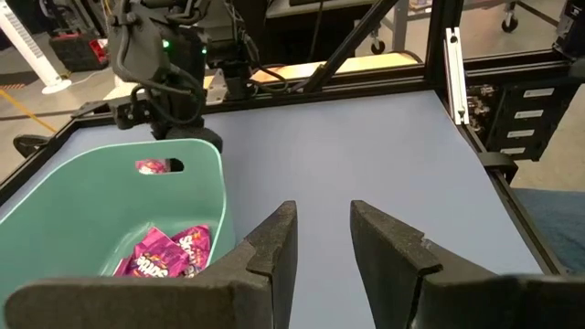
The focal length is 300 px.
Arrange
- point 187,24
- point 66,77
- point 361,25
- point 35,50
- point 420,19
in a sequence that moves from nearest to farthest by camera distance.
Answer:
point 187,24 < point 361,25 < point 420,19 < point 35,50 < point 66,77

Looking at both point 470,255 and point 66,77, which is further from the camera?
point 66,77

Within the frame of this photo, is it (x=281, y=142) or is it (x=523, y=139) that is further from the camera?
(x=523, y=139)

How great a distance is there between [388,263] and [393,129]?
42.4cm

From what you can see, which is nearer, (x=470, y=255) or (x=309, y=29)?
(x=470, y=255)

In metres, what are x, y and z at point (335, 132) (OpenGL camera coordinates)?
(0.065, 0.056, -0.483)

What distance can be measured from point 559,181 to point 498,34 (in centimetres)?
170.6

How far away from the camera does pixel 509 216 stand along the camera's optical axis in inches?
12.63

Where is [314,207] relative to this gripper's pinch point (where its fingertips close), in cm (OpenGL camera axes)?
(1.5, -3.2, -26.5)

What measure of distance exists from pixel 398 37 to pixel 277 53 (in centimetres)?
144.4

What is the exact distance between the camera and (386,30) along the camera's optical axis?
253.9 centimetres

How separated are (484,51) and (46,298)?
2868 millimetres

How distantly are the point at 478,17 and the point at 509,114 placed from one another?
295.1 cm

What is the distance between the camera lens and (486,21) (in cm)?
271.3

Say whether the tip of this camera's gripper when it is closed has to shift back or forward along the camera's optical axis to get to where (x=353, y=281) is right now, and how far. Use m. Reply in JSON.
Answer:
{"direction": "forward", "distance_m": 0.189}

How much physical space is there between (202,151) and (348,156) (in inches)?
8.49

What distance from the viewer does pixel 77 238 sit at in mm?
322

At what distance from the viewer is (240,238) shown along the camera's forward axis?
0.357m

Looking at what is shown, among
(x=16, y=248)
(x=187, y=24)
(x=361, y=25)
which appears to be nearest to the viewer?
(x=16, y=248)

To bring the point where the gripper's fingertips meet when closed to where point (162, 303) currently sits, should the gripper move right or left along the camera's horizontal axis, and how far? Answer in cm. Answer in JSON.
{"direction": "left", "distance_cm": 2.6}

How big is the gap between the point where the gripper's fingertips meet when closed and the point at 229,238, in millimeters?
220

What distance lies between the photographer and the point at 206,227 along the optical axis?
362 millimetres

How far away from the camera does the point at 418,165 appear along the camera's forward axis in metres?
0.399

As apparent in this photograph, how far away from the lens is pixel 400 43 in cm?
204.3

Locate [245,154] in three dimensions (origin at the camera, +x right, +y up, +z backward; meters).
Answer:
(-0.079, 0.020, -0.477)

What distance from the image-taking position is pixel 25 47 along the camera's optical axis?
9.959ft

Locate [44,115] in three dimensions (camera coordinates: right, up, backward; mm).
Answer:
(-2429, 504, -2841)
